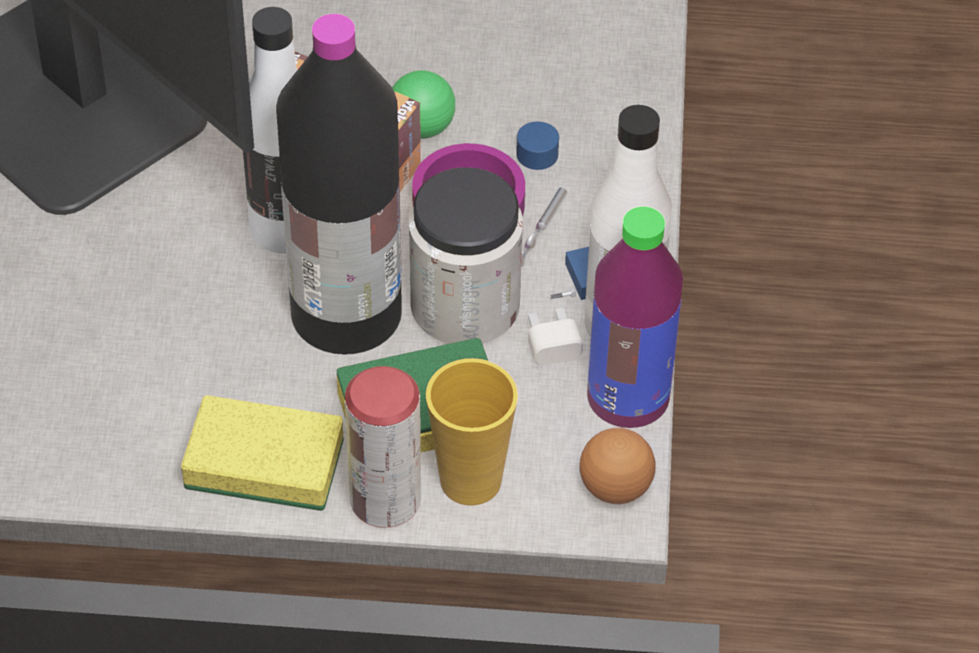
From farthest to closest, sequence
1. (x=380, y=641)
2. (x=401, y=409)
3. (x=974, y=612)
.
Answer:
(x=974, y=612) → (x=401, y=409) → (x=380, y=641)

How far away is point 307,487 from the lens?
1932 mm

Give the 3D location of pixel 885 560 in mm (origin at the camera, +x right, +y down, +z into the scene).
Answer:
(406, 240, 2694)

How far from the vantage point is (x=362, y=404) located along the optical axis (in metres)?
1.848

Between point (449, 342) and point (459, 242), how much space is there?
11.6 centimetres

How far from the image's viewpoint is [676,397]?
2.823 m

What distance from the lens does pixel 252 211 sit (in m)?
2.090

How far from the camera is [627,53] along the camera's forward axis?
225.9 centimetres

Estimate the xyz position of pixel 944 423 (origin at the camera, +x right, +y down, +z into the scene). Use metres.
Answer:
(0.487, 0.104, 2.805)

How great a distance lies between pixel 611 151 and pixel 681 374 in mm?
694

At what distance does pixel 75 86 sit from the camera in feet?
7.157

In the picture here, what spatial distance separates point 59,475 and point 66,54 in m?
0.386

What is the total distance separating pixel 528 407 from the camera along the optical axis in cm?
201.6

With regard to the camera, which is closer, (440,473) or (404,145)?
(440,473)

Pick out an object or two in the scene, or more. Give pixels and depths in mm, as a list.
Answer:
- bottle [340,195]: 1902 mm

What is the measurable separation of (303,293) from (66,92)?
13.18 inches

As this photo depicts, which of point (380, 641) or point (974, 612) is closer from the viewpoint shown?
point (380, 641)

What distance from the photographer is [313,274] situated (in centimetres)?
197.9
